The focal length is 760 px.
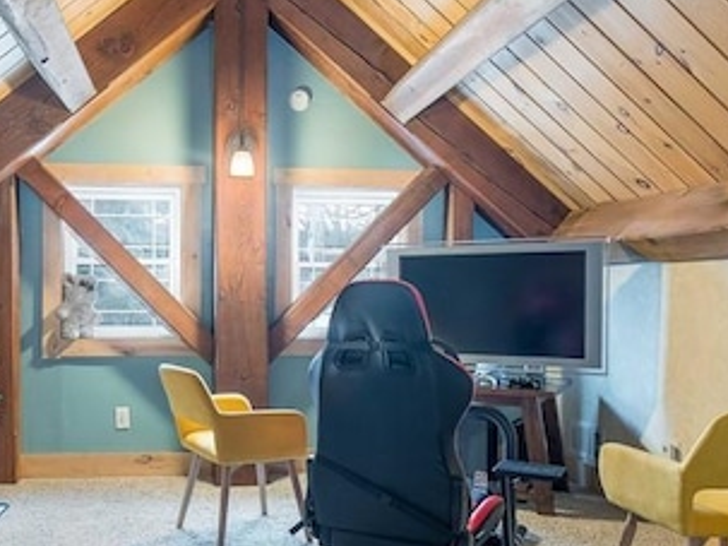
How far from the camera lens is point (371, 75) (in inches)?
176

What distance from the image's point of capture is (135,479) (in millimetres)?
4485

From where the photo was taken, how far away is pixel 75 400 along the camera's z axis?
450cm

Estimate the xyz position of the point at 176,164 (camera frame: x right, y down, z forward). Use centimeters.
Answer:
(-120, -68, 477)

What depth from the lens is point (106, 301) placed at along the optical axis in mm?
4677

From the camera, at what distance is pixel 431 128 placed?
4.50 meters

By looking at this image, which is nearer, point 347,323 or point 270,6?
point 347,323

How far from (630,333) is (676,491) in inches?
82.5

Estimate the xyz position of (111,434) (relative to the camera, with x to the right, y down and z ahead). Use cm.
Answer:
(-159, 101, 454)

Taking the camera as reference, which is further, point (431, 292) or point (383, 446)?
point (431, 292)

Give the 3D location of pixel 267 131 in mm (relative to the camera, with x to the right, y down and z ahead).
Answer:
(-618, -870, 4803)

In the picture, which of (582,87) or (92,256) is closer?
(582,87)

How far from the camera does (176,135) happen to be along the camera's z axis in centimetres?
479

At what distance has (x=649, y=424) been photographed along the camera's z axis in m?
4.23

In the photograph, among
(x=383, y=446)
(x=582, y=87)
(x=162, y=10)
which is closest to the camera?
(x=383, y=446)

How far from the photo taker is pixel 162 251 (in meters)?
4.79

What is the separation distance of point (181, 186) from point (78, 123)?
0.73 meters

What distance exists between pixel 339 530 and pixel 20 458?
8.79 feet

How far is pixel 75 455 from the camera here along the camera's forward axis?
447cm

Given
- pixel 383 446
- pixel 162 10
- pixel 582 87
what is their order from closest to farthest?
pixel 383 446 < pixel 582 87 < pixel 162 10

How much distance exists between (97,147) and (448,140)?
213cm

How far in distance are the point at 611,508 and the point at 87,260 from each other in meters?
3.41

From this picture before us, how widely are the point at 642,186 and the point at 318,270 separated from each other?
1995 mm
